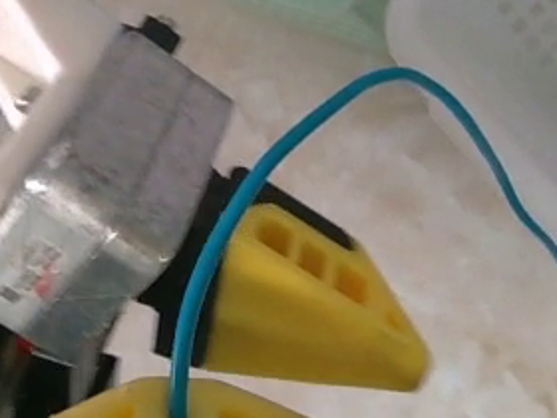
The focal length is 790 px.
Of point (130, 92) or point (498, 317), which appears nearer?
point (130, 92)

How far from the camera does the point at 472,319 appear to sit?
15.75 inches

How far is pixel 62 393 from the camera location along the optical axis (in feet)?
0.543

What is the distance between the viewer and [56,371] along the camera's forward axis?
0.535 ft

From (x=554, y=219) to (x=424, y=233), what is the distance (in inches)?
5.60

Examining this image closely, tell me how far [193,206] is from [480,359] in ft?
0.970

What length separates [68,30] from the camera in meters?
0.125

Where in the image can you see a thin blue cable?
(394, 72)

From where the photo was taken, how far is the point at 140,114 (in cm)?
12.3

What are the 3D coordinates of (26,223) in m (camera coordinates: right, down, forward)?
(-0.039, 0.002, 0.119)

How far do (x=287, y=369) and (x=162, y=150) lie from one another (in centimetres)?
11.0

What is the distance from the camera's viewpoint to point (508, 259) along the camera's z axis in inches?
15.74

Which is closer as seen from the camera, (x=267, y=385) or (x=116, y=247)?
(x=116, y=247)

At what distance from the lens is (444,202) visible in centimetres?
42.5

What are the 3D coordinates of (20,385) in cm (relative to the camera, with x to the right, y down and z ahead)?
(-5.4, 3.7, 16.3)

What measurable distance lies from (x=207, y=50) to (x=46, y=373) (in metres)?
0.416

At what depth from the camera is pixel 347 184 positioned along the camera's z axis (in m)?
0.459

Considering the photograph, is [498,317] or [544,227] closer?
[544,227]
